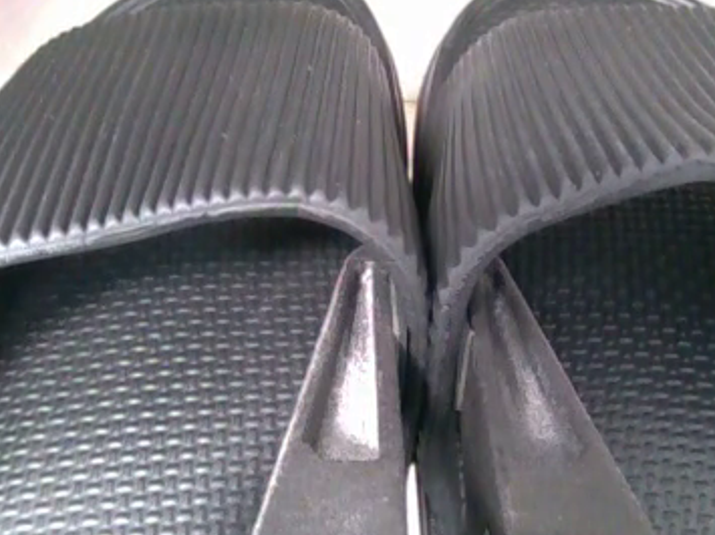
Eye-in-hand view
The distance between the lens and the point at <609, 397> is 0.136 m.
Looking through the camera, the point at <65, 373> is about 0.143 m away.
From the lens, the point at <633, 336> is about 0.142 m away.
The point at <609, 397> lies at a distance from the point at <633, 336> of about 0.015 m.
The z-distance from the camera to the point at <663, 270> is 0.147 m.
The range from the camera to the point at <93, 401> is 0.140 m.
